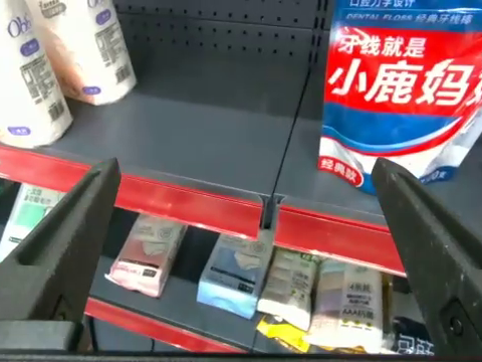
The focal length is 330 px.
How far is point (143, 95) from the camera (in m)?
0.452
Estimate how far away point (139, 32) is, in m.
0.563
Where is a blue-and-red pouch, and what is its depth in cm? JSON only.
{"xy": [412, 91], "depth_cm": 24.9}
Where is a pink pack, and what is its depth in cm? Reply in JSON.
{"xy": [147, 255], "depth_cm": 71.0}
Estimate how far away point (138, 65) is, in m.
0.515
